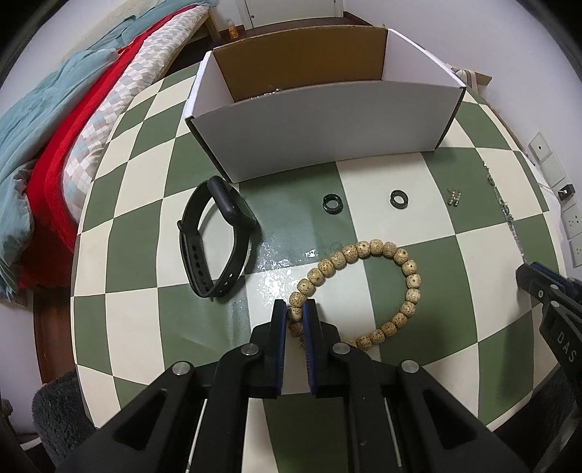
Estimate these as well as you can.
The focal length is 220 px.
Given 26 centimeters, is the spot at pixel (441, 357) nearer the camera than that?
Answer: Yes.
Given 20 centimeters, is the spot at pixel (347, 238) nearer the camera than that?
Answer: Yes.
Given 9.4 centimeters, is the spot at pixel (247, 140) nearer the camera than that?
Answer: No.
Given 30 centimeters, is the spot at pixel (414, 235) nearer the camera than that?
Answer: Yes.
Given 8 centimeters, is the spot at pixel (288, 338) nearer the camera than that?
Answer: No.
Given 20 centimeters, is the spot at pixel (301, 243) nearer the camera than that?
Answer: Yes.
